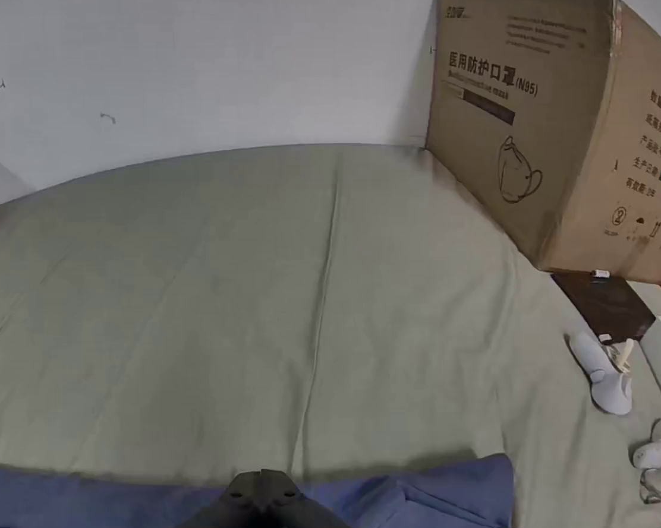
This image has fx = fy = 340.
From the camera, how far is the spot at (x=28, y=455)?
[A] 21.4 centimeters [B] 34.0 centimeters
[A] 21.4 centimeters
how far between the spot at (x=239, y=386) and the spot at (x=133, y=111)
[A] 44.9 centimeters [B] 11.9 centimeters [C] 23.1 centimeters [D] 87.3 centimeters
[D] 87.3 centimeters
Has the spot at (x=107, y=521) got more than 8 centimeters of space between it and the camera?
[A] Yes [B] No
[A] Yes
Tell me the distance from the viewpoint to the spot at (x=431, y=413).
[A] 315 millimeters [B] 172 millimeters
[A] 315 millimeters
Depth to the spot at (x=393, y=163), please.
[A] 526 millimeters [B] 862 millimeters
[B] 862 millimeters
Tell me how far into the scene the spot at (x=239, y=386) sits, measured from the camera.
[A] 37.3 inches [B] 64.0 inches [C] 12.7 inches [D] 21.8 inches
[C] 12.7 inches
